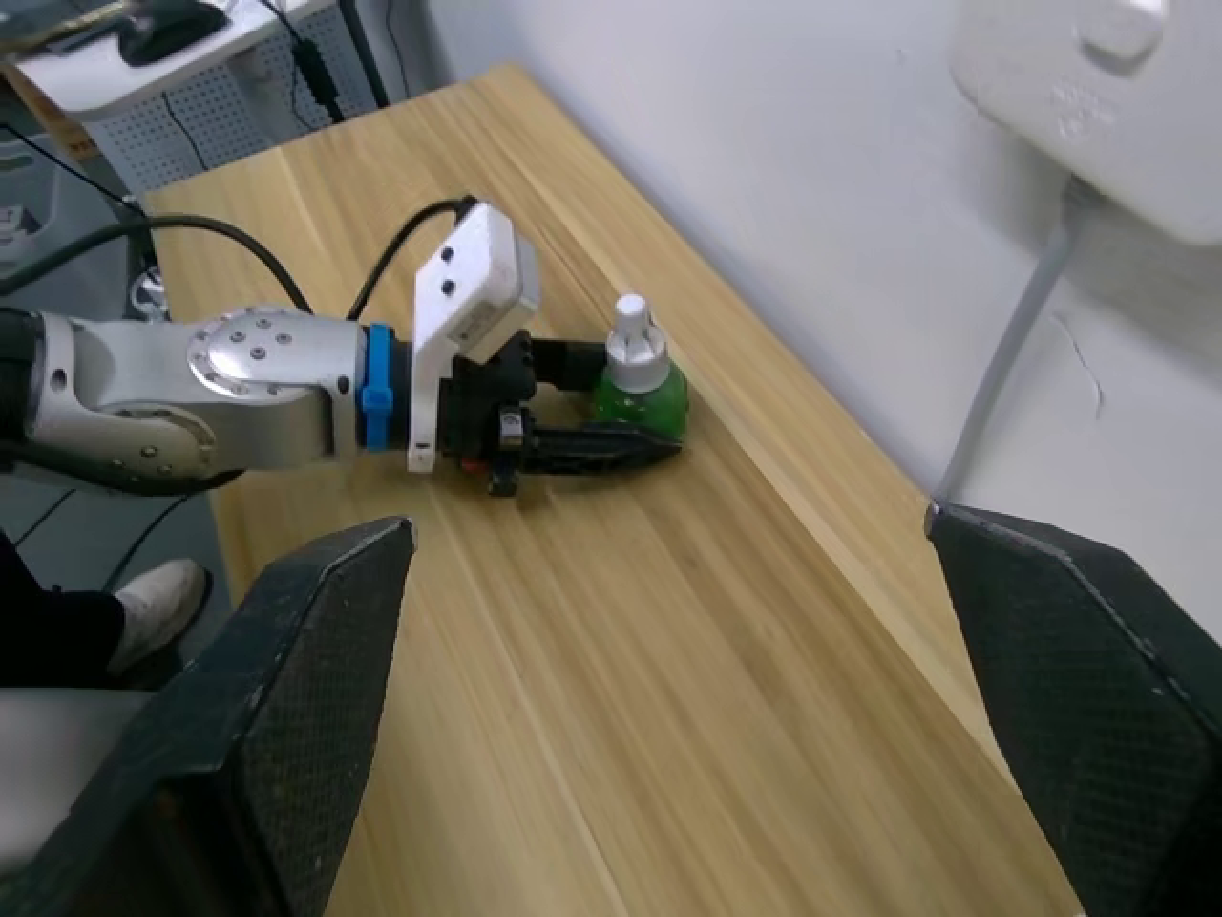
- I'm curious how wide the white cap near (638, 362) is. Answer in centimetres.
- approximately 2.8 centimetres
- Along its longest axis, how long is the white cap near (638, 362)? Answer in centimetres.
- approximately 4.5 centimetres
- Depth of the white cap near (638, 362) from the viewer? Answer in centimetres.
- approximately 34.6 centimetres
